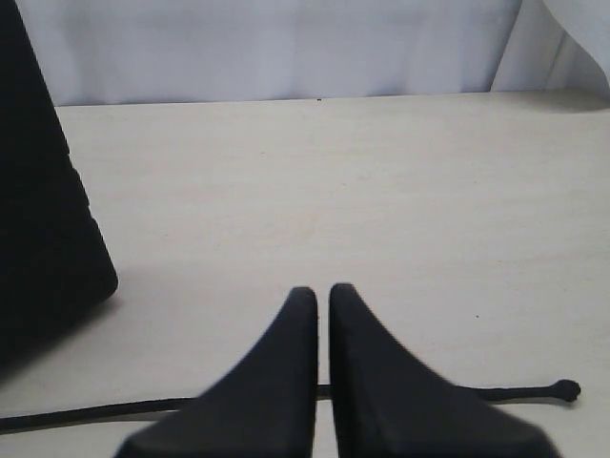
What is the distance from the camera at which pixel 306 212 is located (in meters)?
0.467

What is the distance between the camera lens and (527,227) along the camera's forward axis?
18.04 inches

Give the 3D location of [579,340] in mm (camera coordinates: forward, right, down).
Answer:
(348, 202, 95)

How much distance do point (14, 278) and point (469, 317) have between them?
31.3cm

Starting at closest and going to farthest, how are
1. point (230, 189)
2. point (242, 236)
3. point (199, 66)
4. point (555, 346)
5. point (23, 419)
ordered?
point (23, 419) < point (555, 346) < point (242, 236) < point (230, 189) < point (199, 66)

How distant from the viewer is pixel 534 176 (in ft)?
1.757

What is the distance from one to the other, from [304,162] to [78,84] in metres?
0.349

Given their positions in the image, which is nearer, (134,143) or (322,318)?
(322,318)

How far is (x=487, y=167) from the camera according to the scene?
55.0 centimetres

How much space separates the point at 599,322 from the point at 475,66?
1.521 feet

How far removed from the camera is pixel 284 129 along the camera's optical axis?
0.617 metres

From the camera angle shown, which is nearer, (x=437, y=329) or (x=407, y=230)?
(x=437, y=329)

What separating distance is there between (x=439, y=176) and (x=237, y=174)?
0.227m

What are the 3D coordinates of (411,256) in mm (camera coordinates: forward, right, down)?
(418, 96, 40)

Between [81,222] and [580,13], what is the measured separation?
2.043ft

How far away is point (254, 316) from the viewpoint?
1.166 feet

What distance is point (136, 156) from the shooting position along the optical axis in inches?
21.49

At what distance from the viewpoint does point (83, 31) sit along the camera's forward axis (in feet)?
2.007

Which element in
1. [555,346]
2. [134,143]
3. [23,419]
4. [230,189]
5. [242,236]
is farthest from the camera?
[134,143]

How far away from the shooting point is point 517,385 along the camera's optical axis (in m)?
0.316

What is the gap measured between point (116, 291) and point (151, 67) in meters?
0.388

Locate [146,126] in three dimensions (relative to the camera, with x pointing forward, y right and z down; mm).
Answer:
(610, -204, -109)
